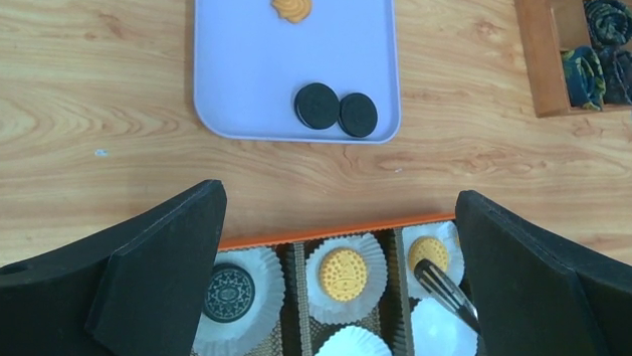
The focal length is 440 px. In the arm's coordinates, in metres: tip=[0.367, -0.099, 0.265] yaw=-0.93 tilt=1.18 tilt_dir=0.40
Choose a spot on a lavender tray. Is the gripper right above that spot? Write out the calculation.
Lavender tray: at (263, 55)
Going straight down, the gripper lands at: (190, 222)
Error right in the picture: about 0.051 m
Error up in the picture: about 0.159 m
Picture right, in the arm's axes = (cos(yaw), sin(yaw)) = (cos(-0.93), sin(-0.93)) = (0.598, -0.802)
Picture up, in the arm's axes = (-sin(yaw), cos(yaw)) = (0.802, 0.598)
Move = error right * picture right + error up * picture up = 0.051 * (0.598, -0.802) + 0.159 * (0.802, 0.598) = (0.158, 0.054) m
New position = tip + move = (0.367, -0.099) + (0.158, 0.054) = (0.525, -0.045) m
Length of the move = sqrt(0.158^2 + 0.054^2) = 0.167 m
Lined up (within 0.02 m)? 0.167 >= 0.02, so no
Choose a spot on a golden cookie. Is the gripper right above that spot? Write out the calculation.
Golden cookie: at (344, 275)
Going straight down, the gripper lands at: (190, 222)
Error right in the picture: about 0.142 m
Error up in the picture: about -0.044 m
Picture right, in the arm's axes = (cos(yaw), sin(yaw)) = (cos(-0.93), sin(-0.93)) = (0.598, -0.802)
Picture up, in the arm's axes = (-sin(yaw), cos(yaw)) = (0.802, 0.598)
Move = error right * picture right + error up * picture up = 0.142 * (0.598, -0.802) + (-0.044) * (0.802, 0.598) = (0.050, -0.140) m
New position = tip + move = (0.367, -0.099) + (0.050, -0.140) = (0.417, -0.239) m
Length of the move = sqrt(0.050^2 + (-0.140)^2) = 0.149 m
Lined up (within 0.02 m)? 0.149 >= 0.02, so no
